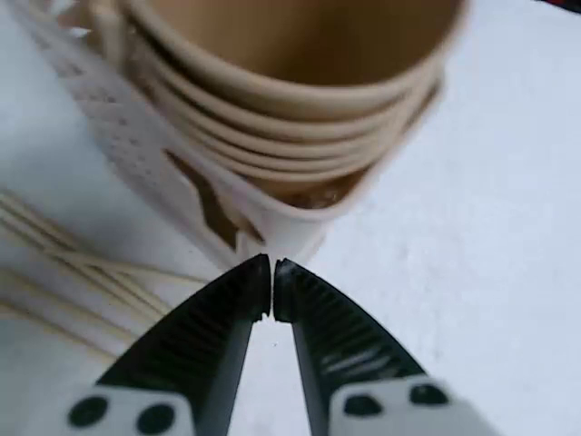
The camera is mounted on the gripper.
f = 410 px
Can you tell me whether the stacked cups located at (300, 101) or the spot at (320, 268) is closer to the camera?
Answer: stacked cups located at (300, 101)
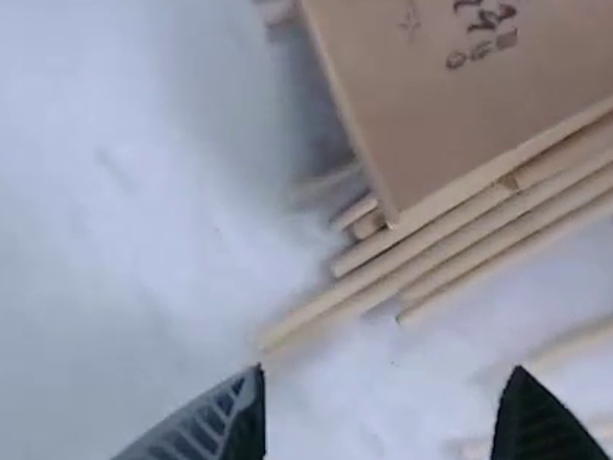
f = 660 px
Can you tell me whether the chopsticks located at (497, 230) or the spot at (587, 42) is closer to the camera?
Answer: spot at (587, 42)
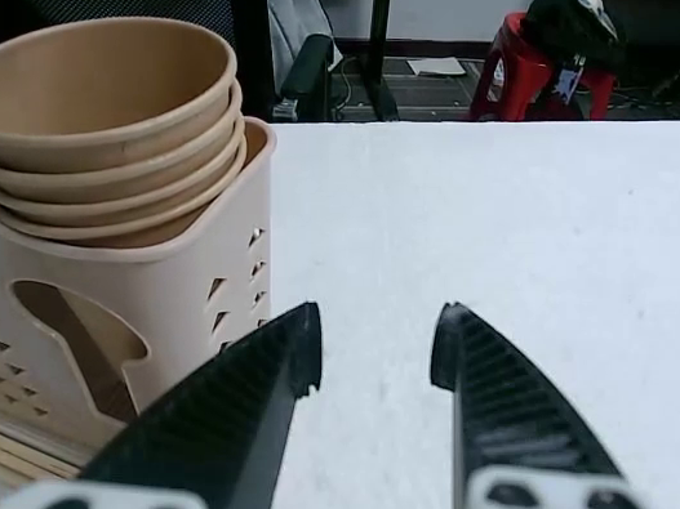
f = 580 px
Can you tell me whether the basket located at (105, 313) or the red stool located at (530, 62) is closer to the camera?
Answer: basket
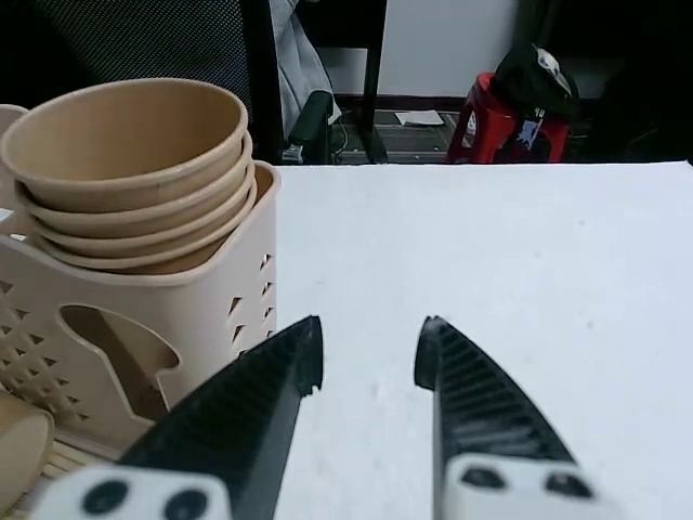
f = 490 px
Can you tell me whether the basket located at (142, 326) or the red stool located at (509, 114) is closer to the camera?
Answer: basket
